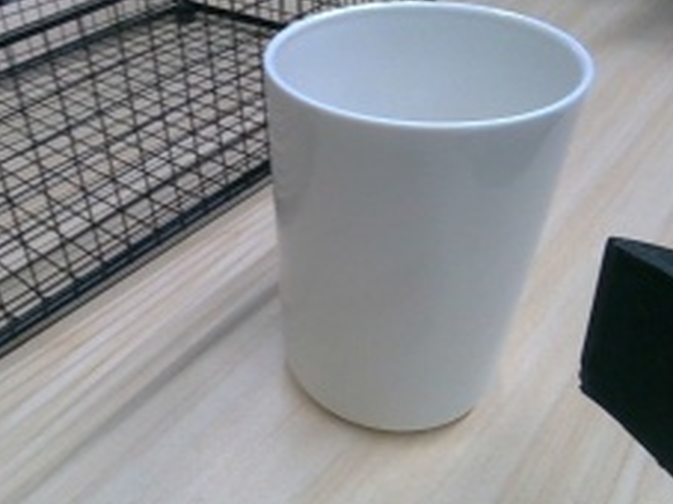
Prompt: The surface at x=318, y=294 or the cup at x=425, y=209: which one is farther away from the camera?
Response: surface at x=318, y=294

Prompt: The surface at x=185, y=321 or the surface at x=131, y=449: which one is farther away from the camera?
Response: surface at x=185, y=321

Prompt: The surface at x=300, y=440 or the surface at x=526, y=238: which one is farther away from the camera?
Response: surface at x=300, y=440

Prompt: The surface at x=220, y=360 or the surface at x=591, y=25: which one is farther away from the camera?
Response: surface at x=591, y=25

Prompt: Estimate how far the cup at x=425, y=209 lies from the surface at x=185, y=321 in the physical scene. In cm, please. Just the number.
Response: 11.4

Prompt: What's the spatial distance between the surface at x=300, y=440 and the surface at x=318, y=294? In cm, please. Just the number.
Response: 4.9

